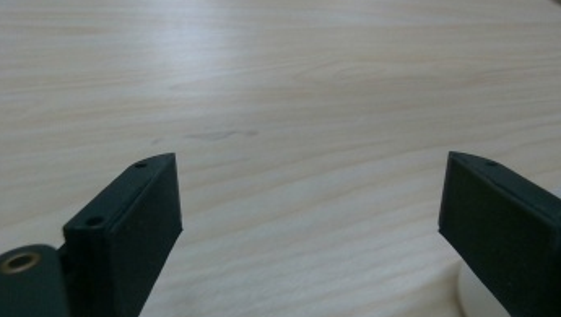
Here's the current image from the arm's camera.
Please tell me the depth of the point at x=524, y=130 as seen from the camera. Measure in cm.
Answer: 21.7 centimeters
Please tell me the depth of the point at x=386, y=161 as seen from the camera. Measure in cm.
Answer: 18.6 centimeters
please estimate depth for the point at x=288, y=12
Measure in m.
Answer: 0.254 meters
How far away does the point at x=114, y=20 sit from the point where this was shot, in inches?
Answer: 8.6 inches
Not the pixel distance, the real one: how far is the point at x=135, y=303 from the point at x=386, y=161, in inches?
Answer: 5.7 inches
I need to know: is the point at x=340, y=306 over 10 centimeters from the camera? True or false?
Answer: True
